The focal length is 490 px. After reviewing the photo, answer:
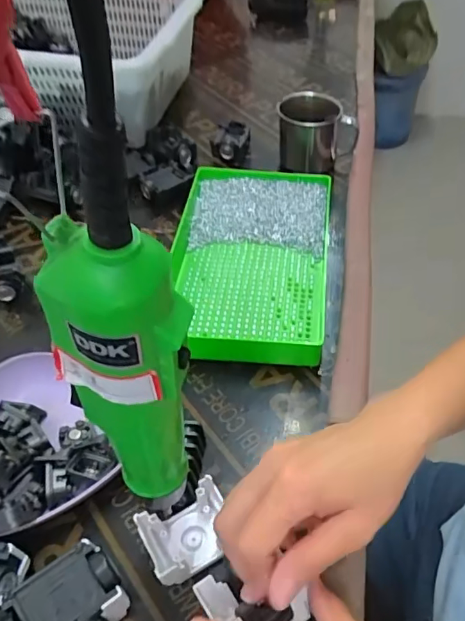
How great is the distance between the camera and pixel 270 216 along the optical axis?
53.0cm

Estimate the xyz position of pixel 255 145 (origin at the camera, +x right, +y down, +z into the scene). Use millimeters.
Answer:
(36, -213, 671)

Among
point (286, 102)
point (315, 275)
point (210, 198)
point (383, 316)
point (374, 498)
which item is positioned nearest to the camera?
point (374, 498)

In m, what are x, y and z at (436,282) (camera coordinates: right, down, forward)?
(0.761, -0.101, 1.725)

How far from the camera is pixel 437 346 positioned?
169.9 centimetres

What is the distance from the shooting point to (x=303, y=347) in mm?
391

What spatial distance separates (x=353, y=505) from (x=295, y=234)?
33.0 cm

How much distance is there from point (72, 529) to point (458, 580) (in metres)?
0.312

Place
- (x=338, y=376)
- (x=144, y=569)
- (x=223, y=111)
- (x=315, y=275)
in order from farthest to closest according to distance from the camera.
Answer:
1. (x=223, y=111)
2. (x=315, y=275)
3. (x=338, y=376)
4. (x=144, y=569)

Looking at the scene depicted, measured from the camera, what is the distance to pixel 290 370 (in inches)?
16.42

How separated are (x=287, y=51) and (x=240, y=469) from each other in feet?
2.627

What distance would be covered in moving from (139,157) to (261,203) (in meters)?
0.171

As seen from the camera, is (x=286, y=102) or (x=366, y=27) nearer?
(x=286, y=102)

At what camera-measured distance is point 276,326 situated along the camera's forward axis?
0.441 metres

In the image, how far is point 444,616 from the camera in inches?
14.15

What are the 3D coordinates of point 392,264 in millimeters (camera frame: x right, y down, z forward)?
(629, -176, 1840)

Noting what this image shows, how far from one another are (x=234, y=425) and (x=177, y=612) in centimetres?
13.8

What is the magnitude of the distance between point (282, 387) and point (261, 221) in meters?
0.195

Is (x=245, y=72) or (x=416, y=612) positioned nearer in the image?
(x=416, y=612)

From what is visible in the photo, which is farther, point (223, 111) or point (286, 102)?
point (223, 111)

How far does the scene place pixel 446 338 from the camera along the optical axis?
169.1 centimetres

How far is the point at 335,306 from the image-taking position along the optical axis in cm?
46.7

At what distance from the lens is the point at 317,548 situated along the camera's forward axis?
23.8 centimetres
